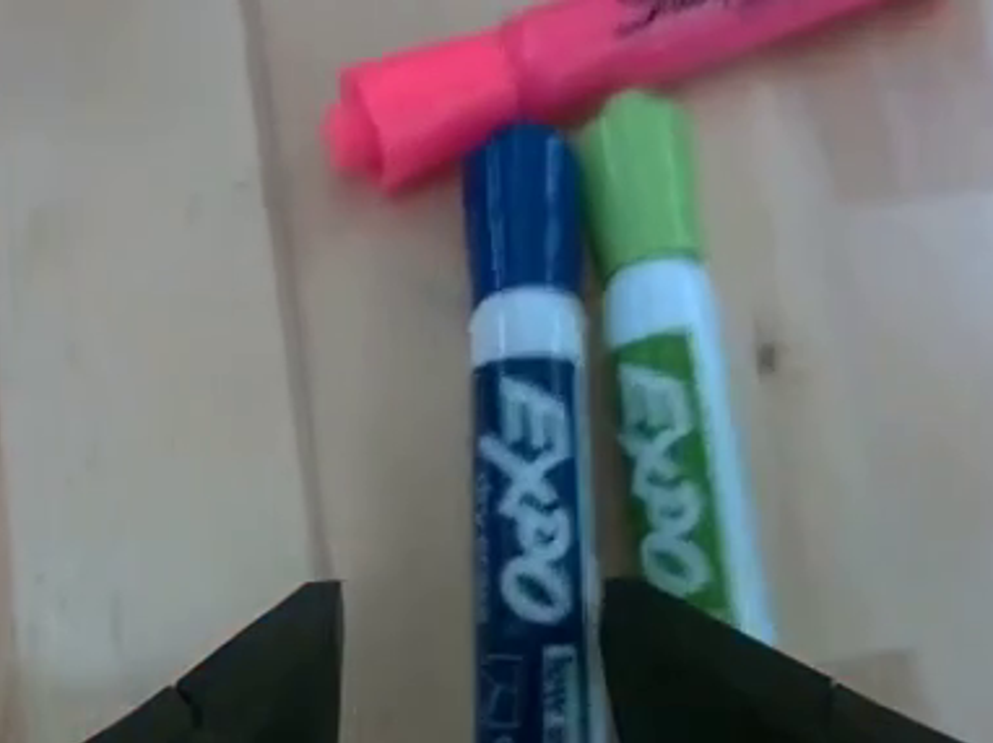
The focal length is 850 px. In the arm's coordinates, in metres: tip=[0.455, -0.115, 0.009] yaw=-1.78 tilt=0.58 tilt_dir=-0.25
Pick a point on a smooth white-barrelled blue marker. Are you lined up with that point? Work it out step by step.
Smooth white-barrelled blue marker: pixel (526, 562)
Where the gripper would land: (480, 623)
Error right in the picture: about 0.007 m
Error up in the picture: about 0.008 m
Picture right, in the arm's axes = (cos(yaw), sin(yaw)) = (cos(-1.78), sin(-1.78)) = (-0.208, -0.978)
Picture up, in the arm's axes = (-sin(yaw), cos(yaw)) = (0.978, -0.208)
Move = error right * picture right + error up * picture up = 0.007 * (-0.208, -0.978) + 0.008 * (0.978, -0.208) = (0.006, -0.009) m
Target = tip + move = (0.455, -0.115) + (0.006, -0.009) = (0.461, -0.124) m
Length of the move = sqrt(0.006^2 + (-0.009)^2) = 0.011 m
Lined up (within 0.02 m)? 0.011 < 0.02, so yes
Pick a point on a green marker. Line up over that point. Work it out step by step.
Green marker: pixel (671, 481)
Where the gripper would land: (480, 623)
Error right in the picture: about 0.027 m
Error up in the picture: about 0.019 m
Picture right, in the arm's axes = (cos(yaw), sin(yaw)) = (cos(-1.78), sin(-1.78)) = (-0.208, -0.978)
Picture up, in the arm's axes = (-sin(yaw), cos(yaw)) = (0.978, -0.208)
Move = error right * picture right + error up * picture up = 0.027 * (-0.208, -0.978) + 0.019 * (0.978, -0.208) = (0.013, -0.030) m
Target = tip + move = (0.455, -0.115) + (0.013, -0.030) = (0.468, -0.145) m
Length of the move = sqrt(0.013^2 + (-0.030)^2) = 0.033 m
Lined up already (within 0.02 m)? 0.033 >= 0.02, so no
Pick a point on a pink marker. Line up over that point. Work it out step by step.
Pink marker: pixel (567, 63)
Where the gripper would land: (480, 623)
Error right in the picture: about 0.015 m
Error up in the picture: about 0.082 m
Picture right, in the arm's axes = (cos(yaw), sin(yaw)) = (cos(-1.78), sin(-1.78)) = (-0.208, -0.978)
Picture up, in the arm's axes = (-sin(yaw), cos(yaw)) = (0.978, -0.208)
Move = error right * picture right + error up * picture up = 0.015 * (-0.208, -0.978) + 0.082 * (0.978, -0.208) = (0.077, -0.032) m
Target = tip + move = (0.455, -0.115) + (0.077, -0.032) = (0.532, -0.147) m
Length of the move = sqrt(0.077^2 + (-0.032)^2) = 0.083 m
Lined up already (within 0.02 m)? 0.083 >= 0.02, so no
